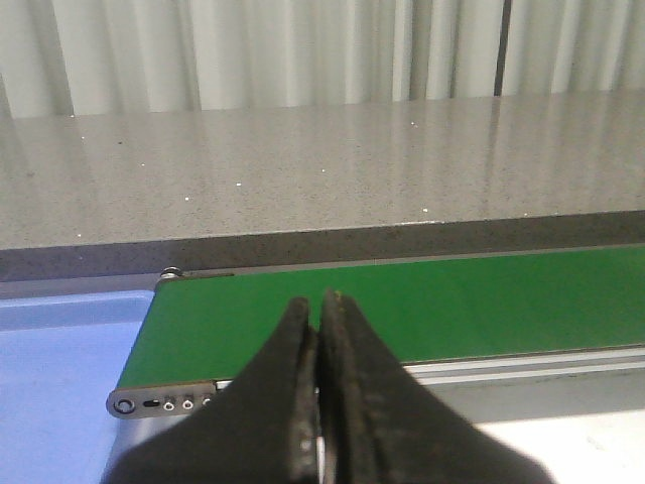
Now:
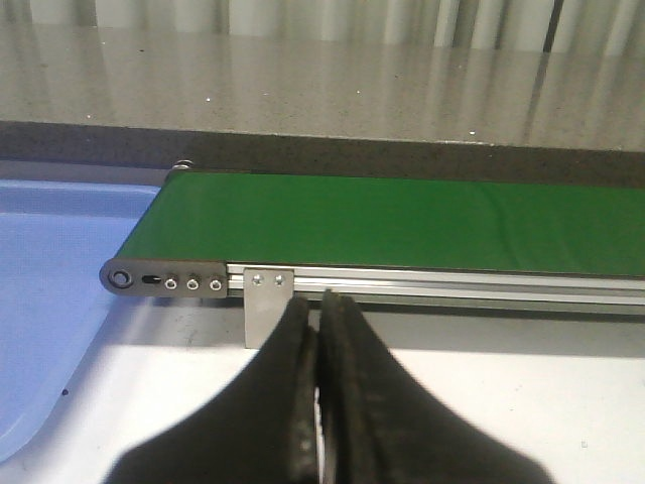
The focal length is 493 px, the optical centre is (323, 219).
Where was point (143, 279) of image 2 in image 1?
[144, 404]
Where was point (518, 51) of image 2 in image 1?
[470, 99]
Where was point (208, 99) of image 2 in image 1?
[186, 198]
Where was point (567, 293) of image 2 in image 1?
[513, 371]
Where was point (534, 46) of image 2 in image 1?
[485, 89]
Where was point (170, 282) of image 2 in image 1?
[168, 405]
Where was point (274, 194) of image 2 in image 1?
[254, 296]
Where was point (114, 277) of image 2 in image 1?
[119, 406]
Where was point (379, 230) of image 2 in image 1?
hidden
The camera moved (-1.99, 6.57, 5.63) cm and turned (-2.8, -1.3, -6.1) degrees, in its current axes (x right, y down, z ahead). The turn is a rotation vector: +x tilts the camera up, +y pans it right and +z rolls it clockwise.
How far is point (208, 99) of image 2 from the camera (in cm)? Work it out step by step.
Same point in image 1: (186, 198)
Lens distortion: small
Without the rotation = (186, 198) rotated by (2.8, 1.3, 6.1) degrees = (202, 160)
Shift in y = 160 − 99 = 61 px
Pixels from centre = 160 − 219 = -59 px
Depth = (focal length × move down − pixels from centre × move ahead) ÷ shift = (493 × 6.57 − (-59) × 5.63) ÷ 61 = (3239.01 − (-332.17)) ÷ 61 = 3571.18 ÷ 61 = 58.5 cm
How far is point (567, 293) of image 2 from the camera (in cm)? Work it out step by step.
Same point in image 1: (513, 371)
Lens distortion: small
Without the rotation = (513, 371) rotated by (2.8, 1.3, 6.1) degrees = (507, 366)
Shift in y = 366 − 293 = 73 px
Pixels from centre = 366 − 219 = 147 px
Depth = (focal length × move down − pixels from centre × move ahead) ÷ shift = (493 × 6.57 − 147 × 5.63) ÷ 73 = (3239.01 − 827.61) ÷ 73 = 2411.4 ÷ 73 = 33.0 cm
